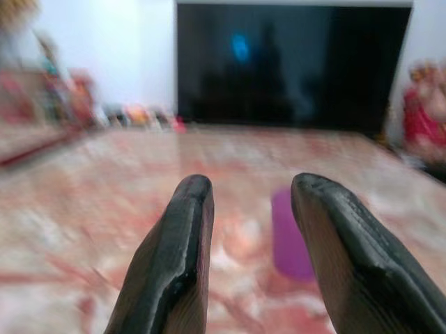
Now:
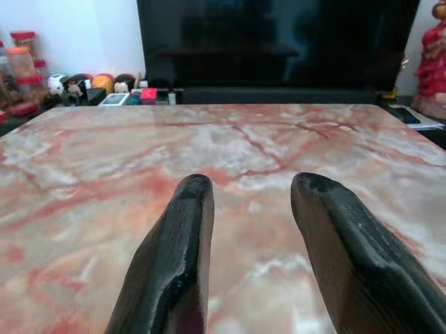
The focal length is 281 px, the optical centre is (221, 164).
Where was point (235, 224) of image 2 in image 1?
[252, 184]
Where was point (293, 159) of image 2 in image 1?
[292, 160]
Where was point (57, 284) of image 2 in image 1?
[146, 199]
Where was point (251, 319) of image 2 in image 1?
[262, 216]
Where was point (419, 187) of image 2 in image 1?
[378, 178]
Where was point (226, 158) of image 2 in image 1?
[245, 157]
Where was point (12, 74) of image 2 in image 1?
[69, 105]
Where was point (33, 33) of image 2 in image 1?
[89, 75]
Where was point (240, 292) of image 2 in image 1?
[255, 208]
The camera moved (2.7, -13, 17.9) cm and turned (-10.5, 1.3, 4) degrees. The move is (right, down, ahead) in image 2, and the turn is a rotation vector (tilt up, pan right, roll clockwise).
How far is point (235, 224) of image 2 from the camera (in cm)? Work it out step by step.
Same point in image 1: (252, 184)
Lens distortion: small
Corrected for the turn = (252, 184) rotated by (10.5, -1.3, -4) degrees = (245, 130)
Parallax in y = 130 − 224 = -94 px
Pixels from centre = 130 − 164 = -34 px
Depth = (focal length × move down − pixels from centre × move ahead) ÷ parallax = (281 × (-13) − (-34) × 17.9) ÷ (-94) = (-3653 − (-608.6)) ÷ (-94) = -3044.4 ÷ (-94) = 32.4 cm
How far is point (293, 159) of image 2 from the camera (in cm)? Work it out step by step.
Same point in image 1: (292, 160)
Lens distortion: small
Corrected for the turn = (292, 160) rotated by (10.5, -1.3, -4) degrees = (284, 103)
Parallax in y = 103 − 159 = -56 px
Pixels from centre = 103 − 164 = -61 px
Depth = (focal length × move down − pixels from centre × move ahead) ÷ parallax = (281 × (-13) − (-61) × 17.9) ÷ (-56) = (-3653 − (-1091.9)) ÷ (-56) = -2561.1 ÷ (-56) = 45.7 cm
